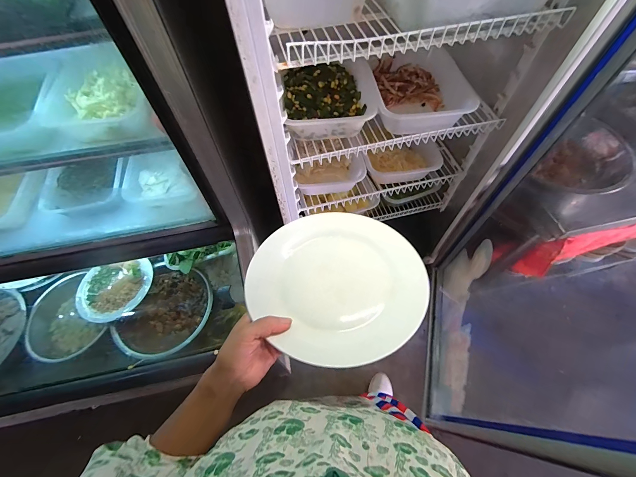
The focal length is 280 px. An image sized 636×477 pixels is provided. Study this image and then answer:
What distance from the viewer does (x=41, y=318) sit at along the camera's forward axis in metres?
1.008

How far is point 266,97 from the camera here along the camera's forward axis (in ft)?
1.337

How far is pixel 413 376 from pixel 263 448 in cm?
118.8

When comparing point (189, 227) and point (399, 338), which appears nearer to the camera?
point (399, 338)

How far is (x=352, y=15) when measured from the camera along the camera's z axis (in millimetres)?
490

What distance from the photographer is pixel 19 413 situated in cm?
98.9

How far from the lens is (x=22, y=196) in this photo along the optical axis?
2.700 feet

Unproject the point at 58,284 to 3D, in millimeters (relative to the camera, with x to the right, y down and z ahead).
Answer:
(-981, 174, 1048)

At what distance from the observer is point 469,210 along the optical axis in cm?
86.8

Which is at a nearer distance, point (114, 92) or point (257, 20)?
point (257, 20)

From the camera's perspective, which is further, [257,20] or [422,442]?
[257,20]

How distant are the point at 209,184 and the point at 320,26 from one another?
0.381 metres

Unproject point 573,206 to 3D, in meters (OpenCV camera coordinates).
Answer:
(0.699, -0.086, 0.759)

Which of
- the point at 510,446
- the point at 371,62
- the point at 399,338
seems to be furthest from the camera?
the point at 371,62

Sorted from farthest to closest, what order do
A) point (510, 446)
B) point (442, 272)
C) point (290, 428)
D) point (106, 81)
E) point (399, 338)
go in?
point (442, 272) > point (106, 81) > point (510, 446) > point (399, 338) > point (290, 428)

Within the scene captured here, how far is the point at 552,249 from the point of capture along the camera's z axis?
80.6 centimetres

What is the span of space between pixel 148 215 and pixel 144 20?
0.535 metres

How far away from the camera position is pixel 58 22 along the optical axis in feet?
1.564

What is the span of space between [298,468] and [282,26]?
2.045ft

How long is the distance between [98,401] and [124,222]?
0.730m

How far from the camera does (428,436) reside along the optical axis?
29.4 cm

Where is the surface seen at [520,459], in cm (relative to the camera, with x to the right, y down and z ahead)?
(82.7, 90.3, 113.7)

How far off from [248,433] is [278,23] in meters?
0.617
